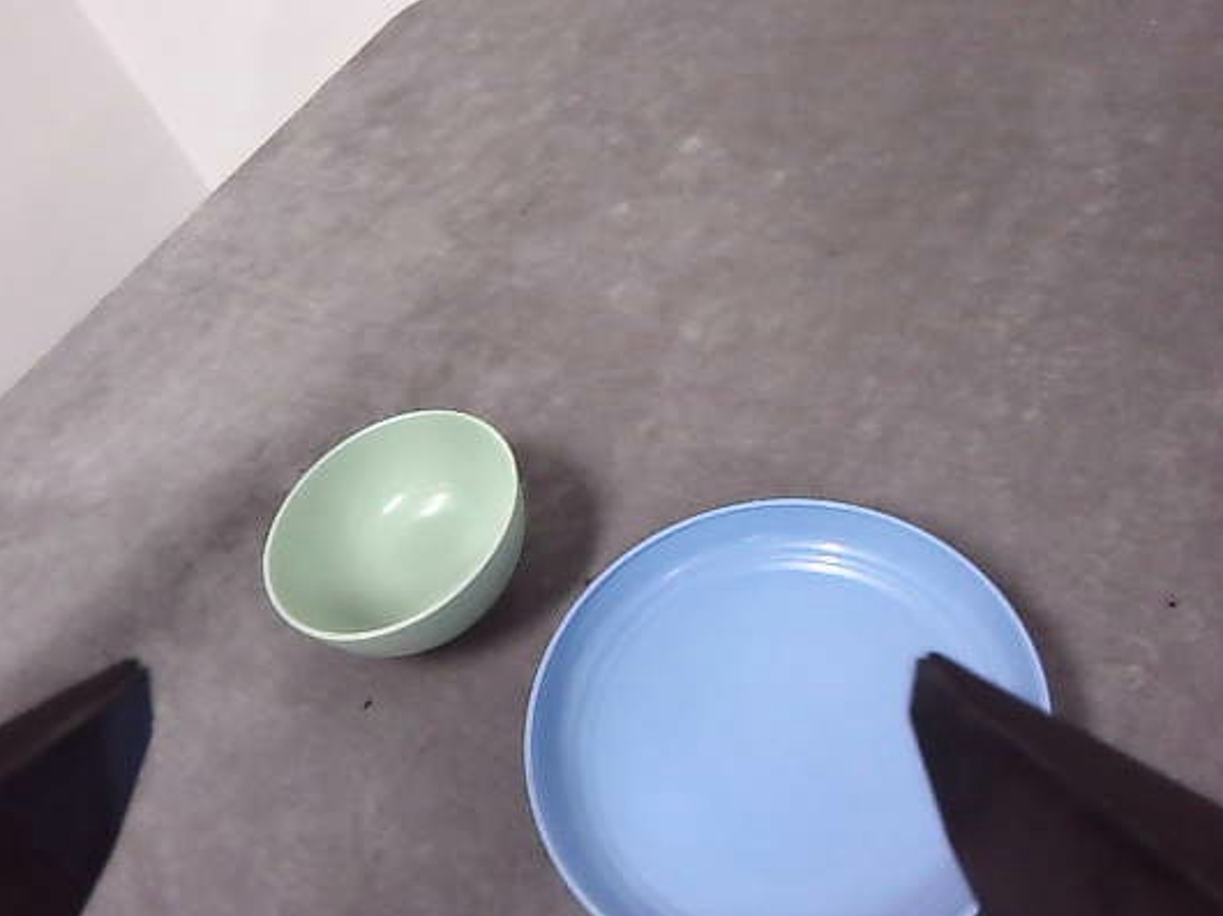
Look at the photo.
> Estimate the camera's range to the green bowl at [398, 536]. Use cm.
I'd estimate 55.3 cm.
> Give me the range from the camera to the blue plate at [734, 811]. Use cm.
That's 40.3 cm.
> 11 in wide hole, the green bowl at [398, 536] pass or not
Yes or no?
Yes.
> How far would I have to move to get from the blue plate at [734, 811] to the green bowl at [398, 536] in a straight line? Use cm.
roughly 23.1 cm
